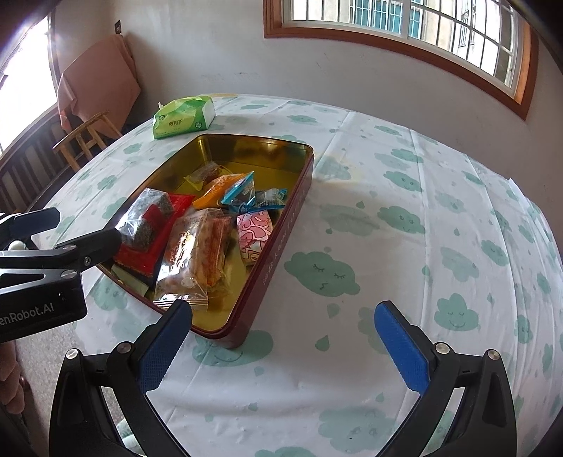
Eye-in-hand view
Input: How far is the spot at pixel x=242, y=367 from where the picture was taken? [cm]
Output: Approximately 14.7 cm
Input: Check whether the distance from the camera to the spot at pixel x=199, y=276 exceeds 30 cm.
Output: Nope
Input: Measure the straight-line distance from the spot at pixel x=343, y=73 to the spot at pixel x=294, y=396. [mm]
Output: Approximately 1271 mm
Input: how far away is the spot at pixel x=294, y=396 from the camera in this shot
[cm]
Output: Approximately 13.3 cm
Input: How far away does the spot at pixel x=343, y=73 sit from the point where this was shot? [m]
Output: Approximately 0.866 m
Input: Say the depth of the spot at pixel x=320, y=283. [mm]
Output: Approximately 194 mm
